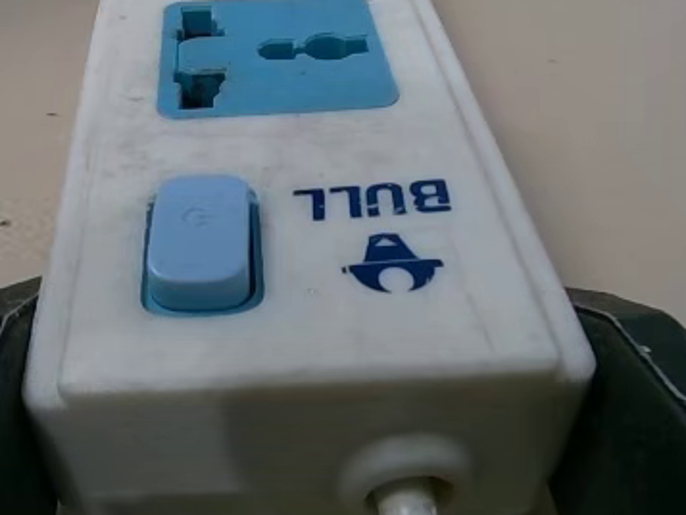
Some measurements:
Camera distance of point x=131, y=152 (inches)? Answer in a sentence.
Relative to the camera, point x=131, y=152 sits at a depth of 3.7 inches.
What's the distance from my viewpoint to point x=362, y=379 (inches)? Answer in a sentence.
The distance between the camera and point x=362, y=379 comes out to 2.9 inches.
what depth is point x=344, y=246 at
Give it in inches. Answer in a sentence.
Point x=344, y=246 is at a depth of 3.3 inches.
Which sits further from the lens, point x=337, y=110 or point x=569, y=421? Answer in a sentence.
Comparing how far point x=569, y=421 and point x=337, y=110 are from the camera, the farther is point x=337, y=110.
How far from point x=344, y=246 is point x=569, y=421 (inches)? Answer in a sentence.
As the crow flies, point x=569, y=421 to point x=344, y=246 is 1.1 inches.
